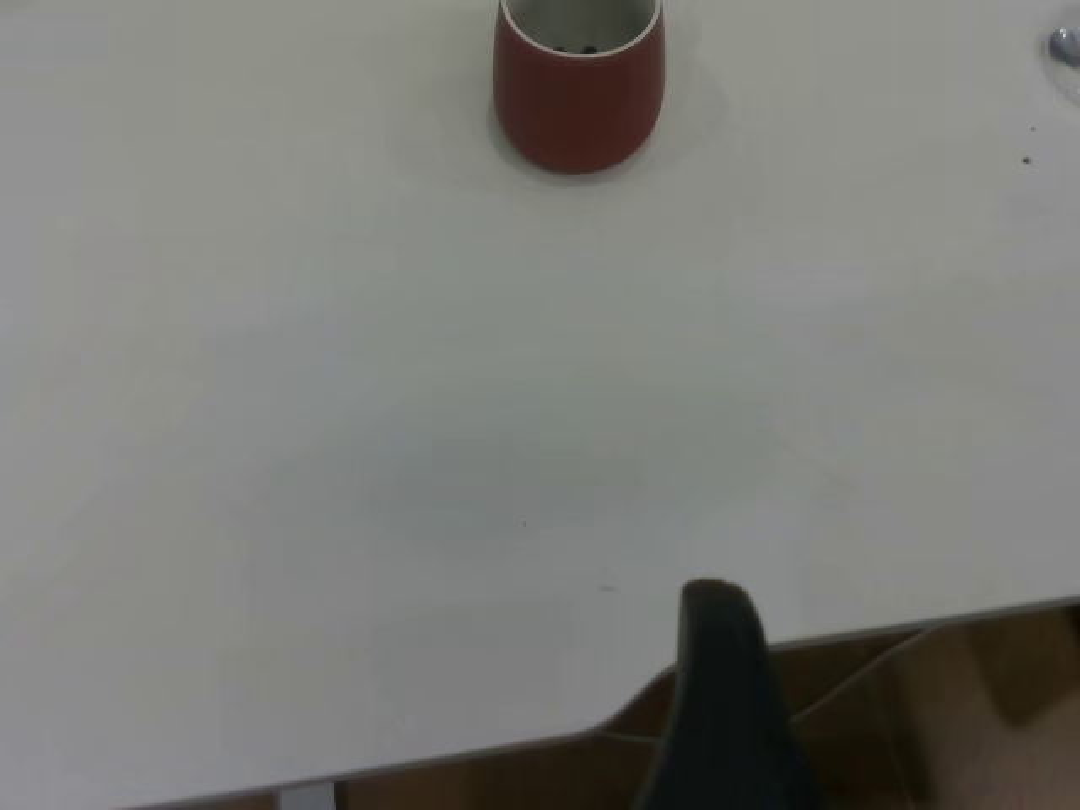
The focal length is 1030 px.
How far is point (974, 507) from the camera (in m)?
0.478
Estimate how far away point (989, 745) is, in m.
1.188
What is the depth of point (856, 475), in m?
0.484
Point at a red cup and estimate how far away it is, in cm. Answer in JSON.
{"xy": [576, 78], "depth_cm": 49.6}
